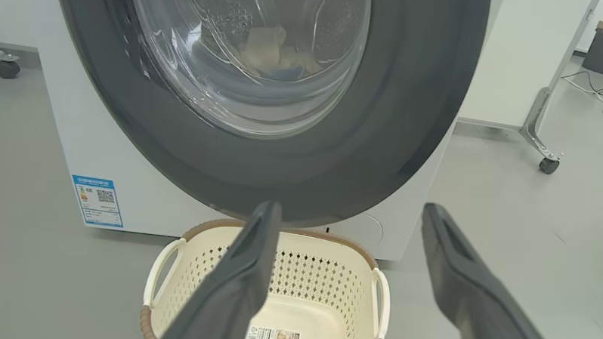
the point at 524,237 range from camera = 85.1 cm.
the point at 260,281 distance from lens = 9.0 cm.
the point at 544,195 / the point at 563,236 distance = 18.8 cm.
farther from camera (the point at 243,103 vs the point at 544,229) = The point at 544,229.
the point at 544,195 observed depth = 102.0 cm.
spatial distance the point at 524,237 to the point at 137,87 = 88.2 cm.
the point at 563,236 depth estimate = 86.7 cm.
